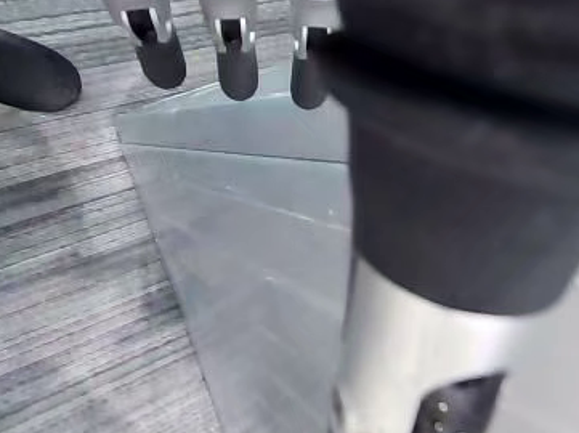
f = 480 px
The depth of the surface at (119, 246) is 56.2 cm.
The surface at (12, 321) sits 52.0 cm from the camera.
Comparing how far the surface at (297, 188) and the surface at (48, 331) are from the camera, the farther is the surface at (48, 331).
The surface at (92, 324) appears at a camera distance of 55.8 cm.
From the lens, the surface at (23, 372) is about 53.0 cm away.
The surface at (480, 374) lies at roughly 6.5 cm from the camera.
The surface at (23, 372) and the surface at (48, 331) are 4.7 cm apart.
